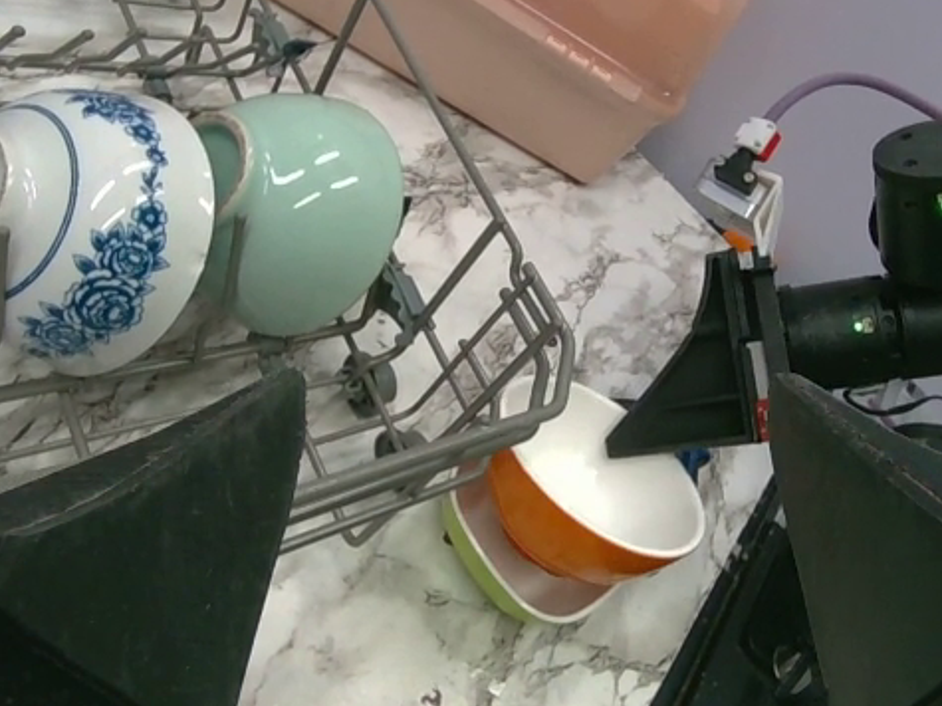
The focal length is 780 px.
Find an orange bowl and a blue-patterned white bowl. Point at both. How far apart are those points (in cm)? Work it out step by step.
Orange bowl: pixel (560, 516), depth ~ 32.6 cm
Blue-patterned white bowl: pixel (98, 183), depth ~ 27.3 cm
Offset across the image ~ 21.0 cm
Depth offset = 32.6 - 27.3 = 5.3 cm
Total distance = sqrt(offset across the image**2 + depth offset**2) = sqrt(21.0**2 + 5.3**2) = 21.7 cm
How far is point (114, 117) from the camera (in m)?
0.288
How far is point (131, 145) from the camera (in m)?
0.284
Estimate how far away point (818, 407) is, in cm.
12.2
